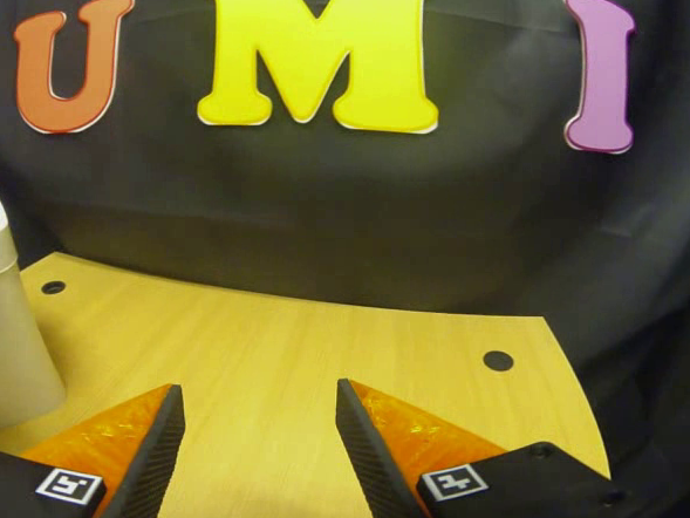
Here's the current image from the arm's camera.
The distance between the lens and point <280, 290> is 0.674m.
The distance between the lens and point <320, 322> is 0.639m.
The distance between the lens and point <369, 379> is 0.527m.
